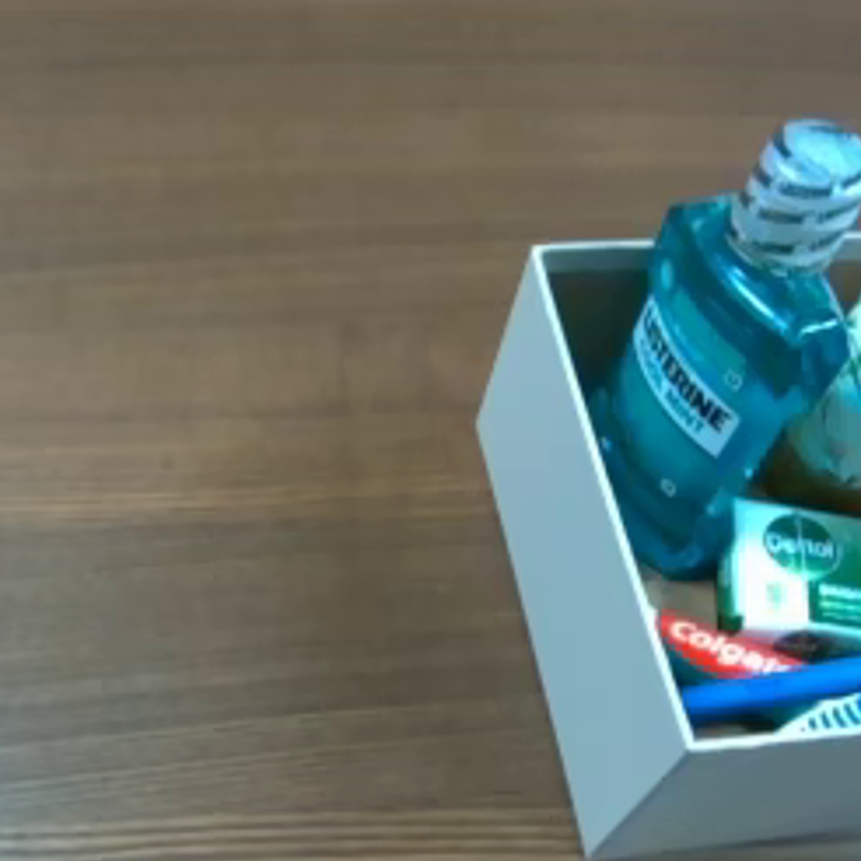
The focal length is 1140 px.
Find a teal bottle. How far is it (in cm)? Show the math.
Location: (733, 358)
Edges: (647, 305), (827, 382)
Size in pixels = √((827 − 647)² + (382 − 305)²) = 196 px
Physical size ≈ 6.4 cm
Depth = focal length × physical size / size in pixels = 1140 × 6.4 / 196 = 37.2 cm
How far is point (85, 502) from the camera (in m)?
0.439
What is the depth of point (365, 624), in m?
0.420
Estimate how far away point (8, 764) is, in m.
0.383
